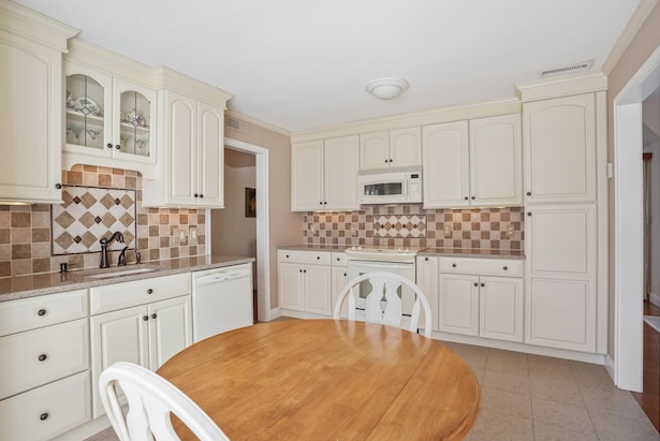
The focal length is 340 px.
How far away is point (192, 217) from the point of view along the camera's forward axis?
3372mm

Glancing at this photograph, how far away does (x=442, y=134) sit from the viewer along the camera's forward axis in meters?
3.68

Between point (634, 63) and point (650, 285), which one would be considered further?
point (650, 285)

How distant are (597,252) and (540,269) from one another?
0.44m

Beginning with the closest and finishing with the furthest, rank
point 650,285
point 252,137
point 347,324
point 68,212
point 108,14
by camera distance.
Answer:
point 347,324 → point 108,14 → point 68,212 → point 252,137 → point 650,285

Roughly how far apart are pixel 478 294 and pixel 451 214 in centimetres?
102

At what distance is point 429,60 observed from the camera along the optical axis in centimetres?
257

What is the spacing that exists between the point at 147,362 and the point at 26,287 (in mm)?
868

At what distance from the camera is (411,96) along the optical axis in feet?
10.8

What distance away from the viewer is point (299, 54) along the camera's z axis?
2471 millimetres

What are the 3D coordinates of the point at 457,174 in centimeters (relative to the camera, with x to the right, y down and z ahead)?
(136, -49, 360)

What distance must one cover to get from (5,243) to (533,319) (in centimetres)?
402

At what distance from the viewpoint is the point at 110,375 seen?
70 centimetres

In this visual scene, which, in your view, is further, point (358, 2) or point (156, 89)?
point (156, 89)

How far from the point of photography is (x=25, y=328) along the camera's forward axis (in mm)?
1734

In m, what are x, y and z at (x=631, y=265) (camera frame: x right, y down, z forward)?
(2.15, 0.32, 2.41)

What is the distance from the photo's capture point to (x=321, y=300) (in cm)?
412

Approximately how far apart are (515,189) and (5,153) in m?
3.91

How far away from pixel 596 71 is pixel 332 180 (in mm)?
2767

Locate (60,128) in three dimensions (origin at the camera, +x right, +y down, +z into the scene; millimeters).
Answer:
(-1676, -575, 2127)

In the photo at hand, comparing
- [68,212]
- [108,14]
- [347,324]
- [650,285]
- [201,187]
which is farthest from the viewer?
[650,285]

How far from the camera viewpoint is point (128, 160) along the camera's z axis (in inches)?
101

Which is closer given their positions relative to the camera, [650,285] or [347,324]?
[347,324]
